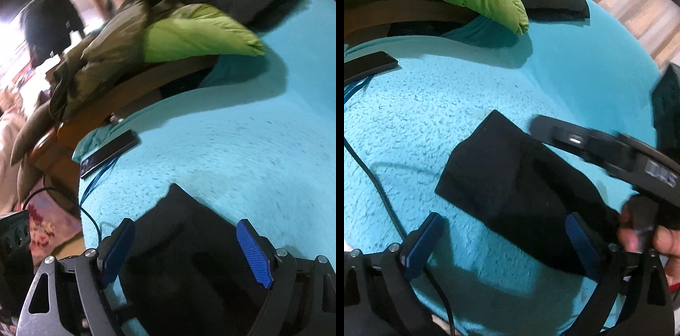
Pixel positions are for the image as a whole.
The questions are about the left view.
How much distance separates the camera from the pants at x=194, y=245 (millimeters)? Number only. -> 158
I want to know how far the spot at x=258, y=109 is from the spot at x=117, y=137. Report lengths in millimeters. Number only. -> 359
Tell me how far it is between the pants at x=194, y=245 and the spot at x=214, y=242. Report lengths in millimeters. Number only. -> 22
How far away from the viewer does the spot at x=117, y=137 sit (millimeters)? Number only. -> 400
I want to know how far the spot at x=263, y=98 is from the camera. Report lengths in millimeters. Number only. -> 351
